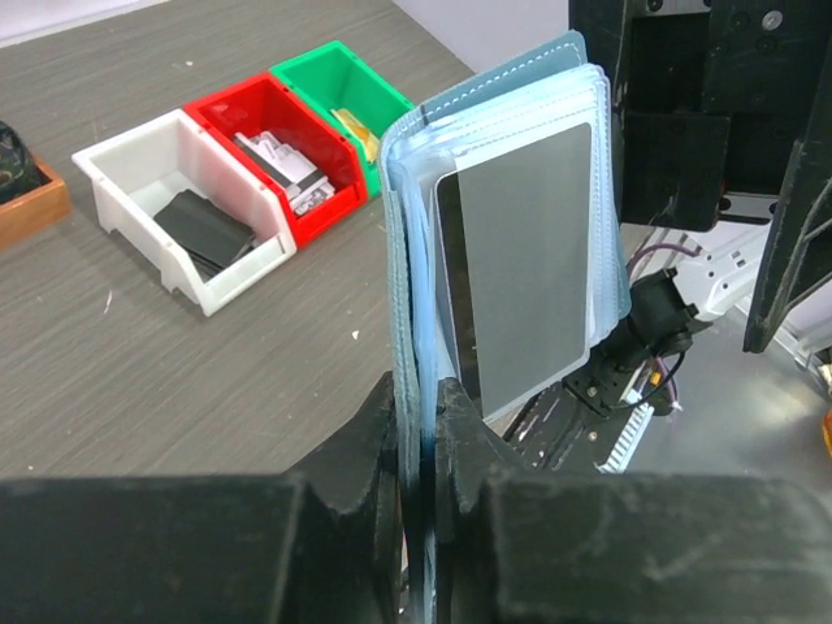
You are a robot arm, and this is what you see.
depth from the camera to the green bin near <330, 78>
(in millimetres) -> Roughly 722 millimetres.
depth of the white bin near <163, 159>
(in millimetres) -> Roughly 589 millimetres.
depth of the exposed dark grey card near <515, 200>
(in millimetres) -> Roughly 151 millimetres.
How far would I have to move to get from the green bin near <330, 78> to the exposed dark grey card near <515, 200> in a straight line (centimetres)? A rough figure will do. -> Roughly 65 centimetres.
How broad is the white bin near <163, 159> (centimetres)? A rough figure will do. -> Roughly 13 centimetres.
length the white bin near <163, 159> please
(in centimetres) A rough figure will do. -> Roughly 19 centimetres.
